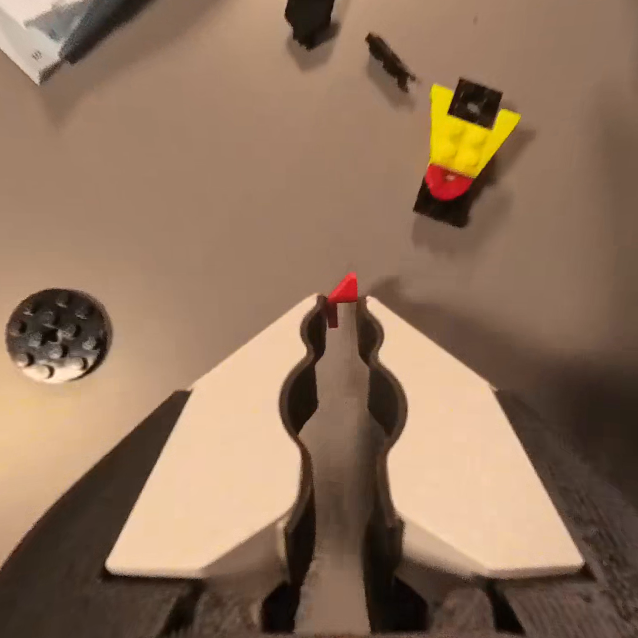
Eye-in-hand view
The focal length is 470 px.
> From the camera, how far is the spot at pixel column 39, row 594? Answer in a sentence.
Along the camera's viewing axis, the spot at pixel column 39, row 594 is 6.1 centimeters out.
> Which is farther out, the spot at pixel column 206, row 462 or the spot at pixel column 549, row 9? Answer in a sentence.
Checking the spot at pixel column 206, row 462 against the spot at pixel column 549, row 9, the farther from the camera turns out to be the spot at pixel column 549, row 9.
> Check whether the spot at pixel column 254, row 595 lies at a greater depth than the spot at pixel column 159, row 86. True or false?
False.
